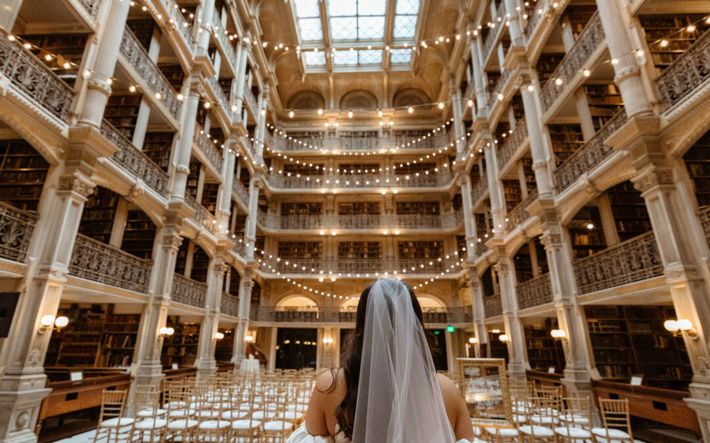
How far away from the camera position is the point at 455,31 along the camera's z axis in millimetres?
17375

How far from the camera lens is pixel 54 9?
686 cm

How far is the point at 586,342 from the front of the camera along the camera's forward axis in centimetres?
788

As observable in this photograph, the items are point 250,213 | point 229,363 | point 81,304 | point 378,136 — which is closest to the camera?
point 81,304

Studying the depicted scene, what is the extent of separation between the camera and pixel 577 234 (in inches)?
375

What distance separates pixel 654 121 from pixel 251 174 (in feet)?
46.2

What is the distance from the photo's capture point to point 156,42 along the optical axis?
30.2ft

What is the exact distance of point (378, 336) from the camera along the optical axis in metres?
1.65

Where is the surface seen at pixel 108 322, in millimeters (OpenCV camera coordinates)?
(-6118, 2509, 9367)

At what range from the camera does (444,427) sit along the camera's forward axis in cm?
162

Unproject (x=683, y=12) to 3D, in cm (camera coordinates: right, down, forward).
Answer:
(568, -363, 654)

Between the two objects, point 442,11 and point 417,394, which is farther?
point 442,11

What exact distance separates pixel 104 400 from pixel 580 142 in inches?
450

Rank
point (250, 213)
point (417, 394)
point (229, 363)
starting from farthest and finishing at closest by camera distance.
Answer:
point (250, 213) → point (229, 363) → point (417, 394)

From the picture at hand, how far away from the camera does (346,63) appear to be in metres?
20.6

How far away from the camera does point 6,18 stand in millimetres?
5191

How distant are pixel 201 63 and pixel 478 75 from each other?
32.5 ft

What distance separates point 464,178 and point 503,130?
3083mm

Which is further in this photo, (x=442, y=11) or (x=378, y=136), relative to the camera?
(x=378, y=136)

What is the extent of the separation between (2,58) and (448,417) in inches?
267

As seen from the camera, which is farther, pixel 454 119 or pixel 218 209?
pixel 454 119

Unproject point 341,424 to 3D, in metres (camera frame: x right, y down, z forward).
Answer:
(-0.06, 0.85, 1.59)

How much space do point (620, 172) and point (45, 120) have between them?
9.29m
